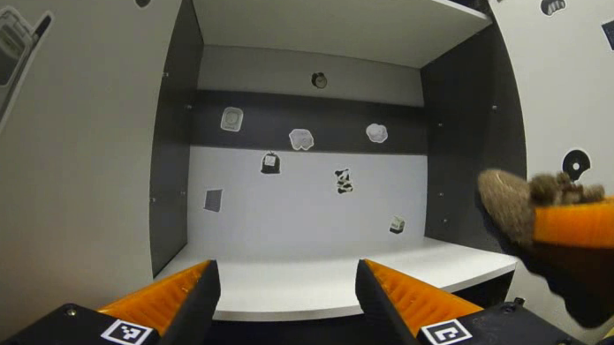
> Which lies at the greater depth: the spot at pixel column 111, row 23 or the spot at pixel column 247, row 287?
The spot at pixel column 247, row 287.
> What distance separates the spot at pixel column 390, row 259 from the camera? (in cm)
41.8 centimetres.
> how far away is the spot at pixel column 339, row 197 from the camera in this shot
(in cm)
52.3 centimetres.
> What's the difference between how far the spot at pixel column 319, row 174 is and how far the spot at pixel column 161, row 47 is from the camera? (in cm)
31.9 centimetres.
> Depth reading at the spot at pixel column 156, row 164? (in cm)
28.5 centimetres.
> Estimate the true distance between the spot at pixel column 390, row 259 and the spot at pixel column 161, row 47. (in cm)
43.9 centimetres.
